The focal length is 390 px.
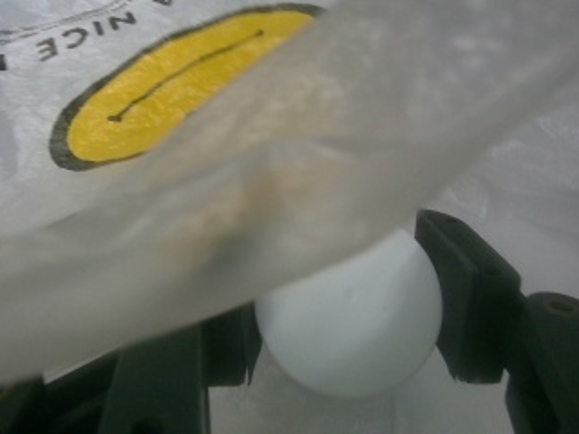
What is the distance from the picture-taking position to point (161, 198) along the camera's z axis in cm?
13.7

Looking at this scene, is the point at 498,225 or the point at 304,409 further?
the point at 498,225

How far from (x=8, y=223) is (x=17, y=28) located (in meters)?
0.121

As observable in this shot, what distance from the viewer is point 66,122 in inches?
6.70

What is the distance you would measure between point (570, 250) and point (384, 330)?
12.4 centimetres

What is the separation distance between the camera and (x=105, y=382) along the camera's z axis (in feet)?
0.215

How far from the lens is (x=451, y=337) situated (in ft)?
0.237

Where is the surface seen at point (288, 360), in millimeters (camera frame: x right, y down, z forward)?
(0, 26, 70)

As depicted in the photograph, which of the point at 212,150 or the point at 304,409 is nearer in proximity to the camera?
the point at 304,409

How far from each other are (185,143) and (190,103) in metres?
0.033

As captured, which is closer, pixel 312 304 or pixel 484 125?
pixel 312 304

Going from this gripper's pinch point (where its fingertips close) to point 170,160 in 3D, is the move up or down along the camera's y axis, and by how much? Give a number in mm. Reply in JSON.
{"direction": "up", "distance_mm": 29}

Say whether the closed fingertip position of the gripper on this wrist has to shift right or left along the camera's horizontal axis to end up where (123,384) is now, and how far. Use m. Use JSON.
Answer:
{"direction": "left", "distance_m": 0.036}

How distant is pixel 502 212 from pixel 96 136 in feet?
0.562

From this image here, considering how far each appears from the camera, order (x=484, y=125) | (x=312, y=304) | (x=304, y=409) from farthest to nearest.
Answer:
(x=484, y=125)
(x=304, y=409)
(x=312, y=304)

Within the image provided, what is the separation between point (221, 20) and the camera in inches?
8.06

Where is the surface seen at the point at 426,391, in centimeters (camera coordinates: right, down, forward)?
(4.4, 5.6, 12.5)

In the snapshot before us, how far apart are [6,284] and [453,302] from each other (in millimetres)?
119

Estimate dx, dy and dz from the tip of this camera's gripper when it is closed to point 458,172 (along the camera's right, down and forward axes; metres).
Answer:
(0.060, -0.027, 0.055)

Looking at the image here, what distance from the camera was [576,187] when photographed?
0.165 metres

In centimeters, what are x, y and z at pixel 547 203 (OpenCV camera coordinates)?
(10.8, -0.6, 16.1)

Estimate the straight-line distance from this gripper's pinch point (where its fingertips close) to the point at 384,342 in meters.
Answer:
0.047

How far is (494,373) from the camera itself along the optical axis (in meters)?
0.070

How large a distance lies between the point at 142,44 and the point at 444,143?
0.504 ft

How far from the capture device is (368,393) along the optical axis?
2.60 inches

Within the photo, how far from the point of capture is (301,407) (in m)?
0.121

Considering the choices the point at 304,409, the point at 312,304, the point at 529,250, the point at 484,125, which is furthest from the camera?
the point at 484,125
